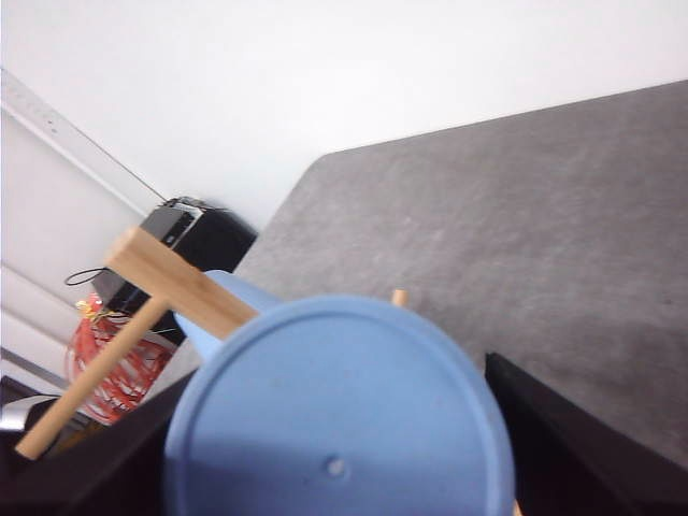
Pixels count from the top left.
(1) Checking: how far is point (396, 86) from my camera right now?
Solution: About 79.2 cm.
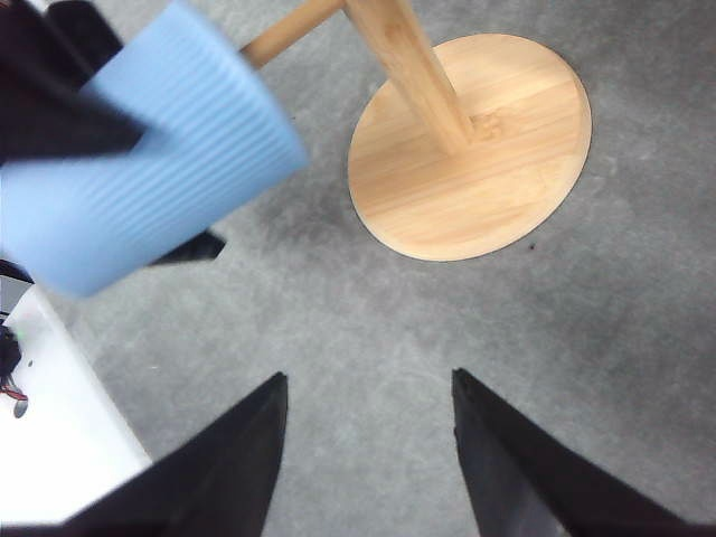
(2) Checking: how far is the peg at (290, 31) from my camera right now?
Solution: About 18.7 cm.
